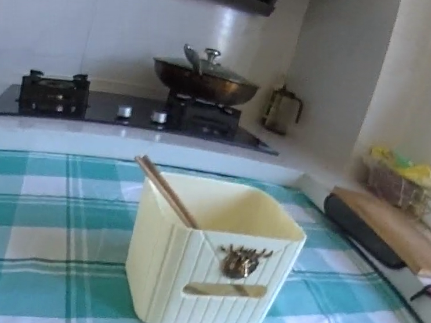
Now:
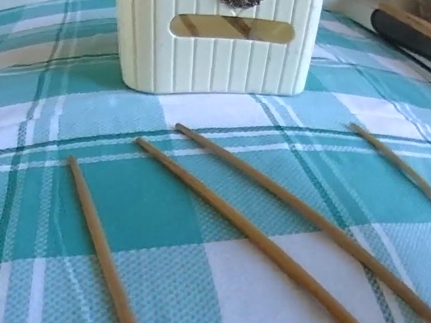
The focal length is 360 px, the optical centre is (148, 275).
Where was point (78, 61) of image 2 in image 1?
[92, 270]
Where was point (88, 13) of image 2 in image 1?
[89, 185]
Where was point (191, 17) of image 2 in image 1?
[199, 284]
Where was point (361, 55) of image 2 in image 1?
[310, 254]
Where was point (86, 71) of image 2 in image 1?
[103, 289]
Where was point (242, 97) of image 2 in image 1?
out of view
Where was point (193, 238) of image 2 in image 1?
out of view
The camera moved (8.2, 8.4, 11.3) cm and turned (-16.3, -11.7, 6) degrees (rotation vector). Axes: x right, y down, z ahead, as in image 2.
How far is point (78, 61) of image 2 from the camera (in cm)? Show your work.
In image 1: (92, 270)
Lens distortion: too large to triangulate
Depth ≈ 30.1 cm
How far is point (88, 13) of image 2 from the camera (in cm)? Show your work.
In image 1: (89, 185)
Lens distortion: too large to triangulate
Depth ≈ 43.8 cm
